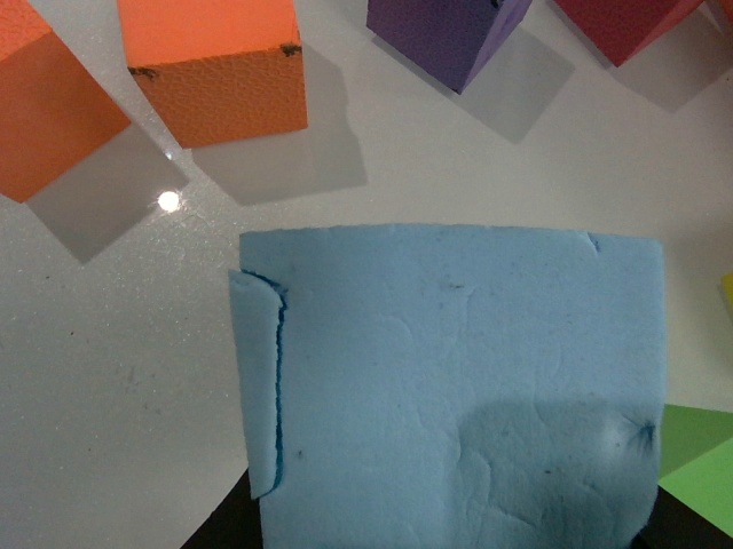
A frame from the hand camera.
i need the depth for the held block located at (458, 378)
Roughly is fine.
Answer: Roughly 6 centimeters.
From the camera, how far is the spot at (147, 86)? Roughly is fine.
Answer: Close to 16 centimeters.
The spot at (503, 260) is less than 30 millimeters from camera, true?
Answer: no
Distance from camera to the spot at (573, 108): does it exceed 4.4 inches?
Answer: yes
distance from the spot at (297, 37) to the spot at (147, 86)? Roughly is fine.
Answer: Close to 6 centimeters.
